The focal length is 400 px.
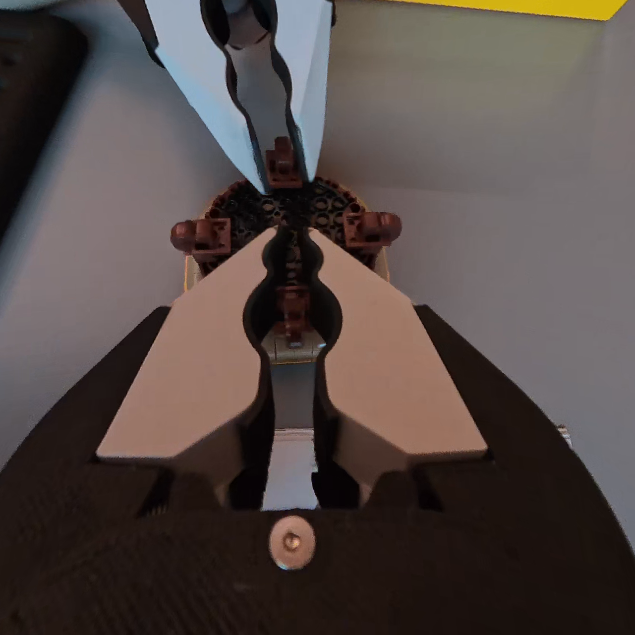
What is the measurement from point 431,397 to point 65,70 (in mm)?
287

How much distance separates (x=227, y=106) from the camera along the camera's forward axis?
0.443 feet

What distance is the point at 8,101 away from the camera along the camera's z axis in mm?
201

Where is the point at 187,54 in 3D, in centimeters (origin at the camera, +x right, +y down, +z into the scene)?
(-4.8, -9.7, 13.1)

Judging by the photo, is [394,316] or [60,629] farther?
[394,316]

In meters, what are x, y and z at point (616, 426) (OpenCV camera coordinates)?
(0.141, 0.048, 0.207)

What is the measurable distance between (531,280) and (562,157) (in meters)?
0.092

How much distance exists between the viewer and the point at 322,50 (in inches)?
5.37

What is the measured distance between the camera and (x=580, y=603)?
51 mm

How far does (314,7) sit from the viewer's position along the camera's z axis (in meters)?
0.131

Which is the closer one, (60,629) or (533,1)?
(60,629)

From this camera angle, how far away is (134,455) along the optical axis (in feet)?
0.218

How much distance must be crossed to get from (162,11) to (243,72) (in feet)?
0.432

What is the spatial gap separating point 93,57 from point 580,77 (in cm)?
33.6

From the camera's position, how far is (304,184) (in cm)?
17.5

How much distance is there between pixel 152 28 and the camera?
12.8 cm
